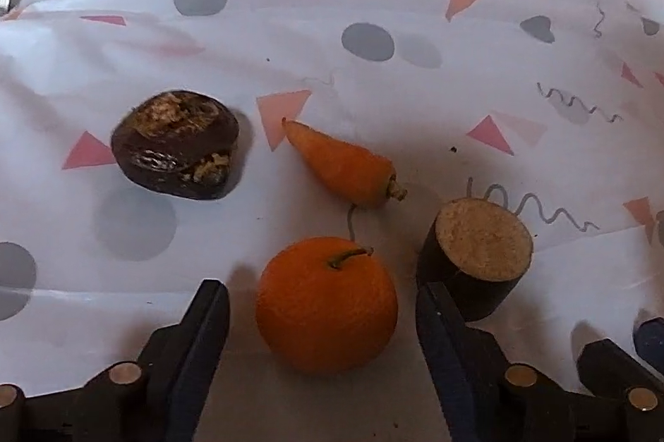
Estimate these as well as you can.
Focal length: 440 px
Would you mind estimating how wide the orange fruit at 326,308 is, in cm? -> 3.7cm
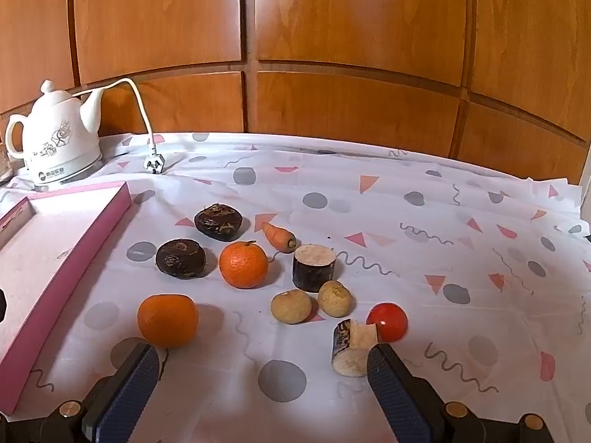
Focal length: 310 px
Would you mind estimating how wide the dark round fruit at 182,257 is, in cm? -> 4.2cm
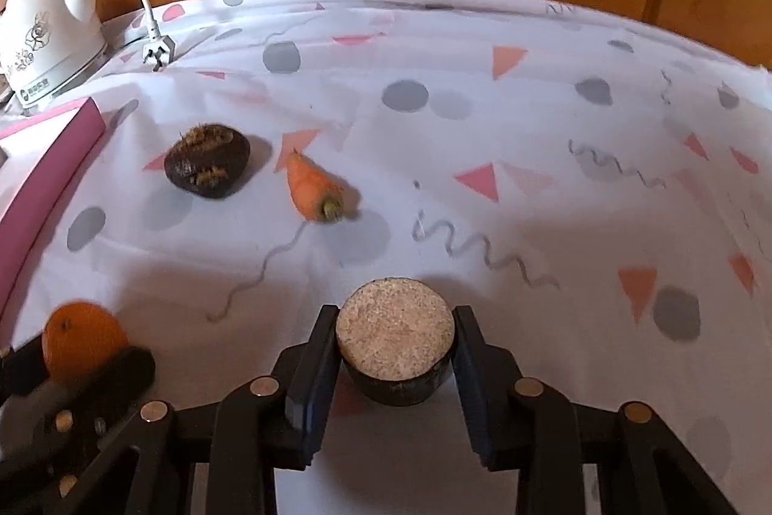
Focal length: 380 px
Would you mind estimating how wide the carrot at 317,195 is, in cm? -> 2.0cm
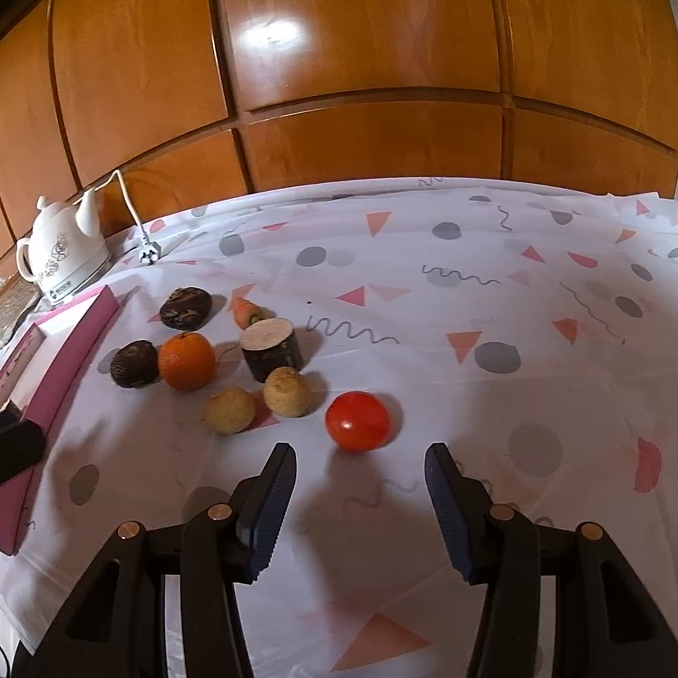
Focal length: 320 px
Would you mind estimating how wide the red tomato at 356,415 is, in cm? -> 3.0cm
